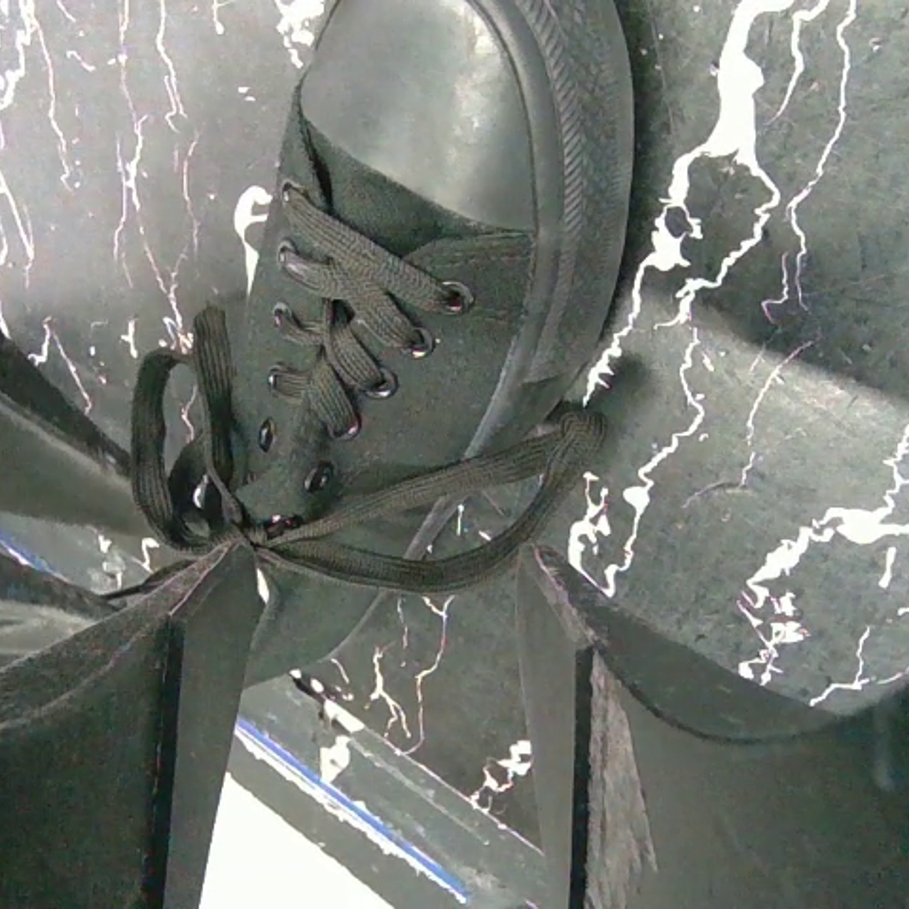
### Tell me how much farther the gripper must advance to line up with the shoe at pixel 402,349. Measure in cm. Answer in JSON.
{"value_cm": 6}

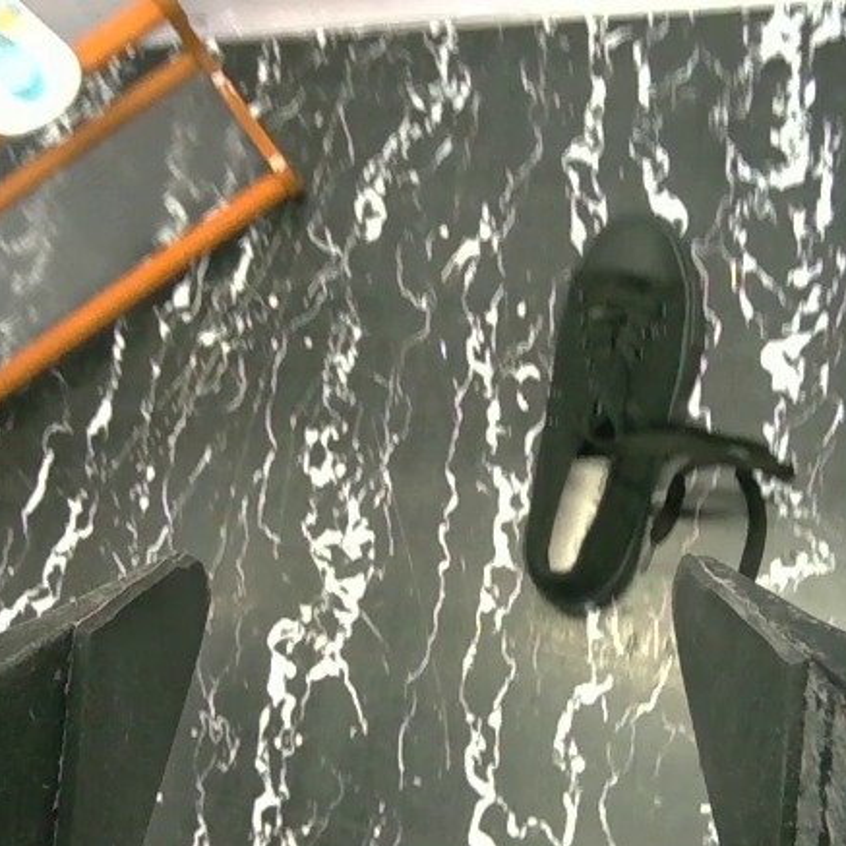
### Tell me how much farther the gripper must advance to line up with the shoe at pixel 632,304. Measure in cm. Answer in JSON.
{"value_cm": 31}

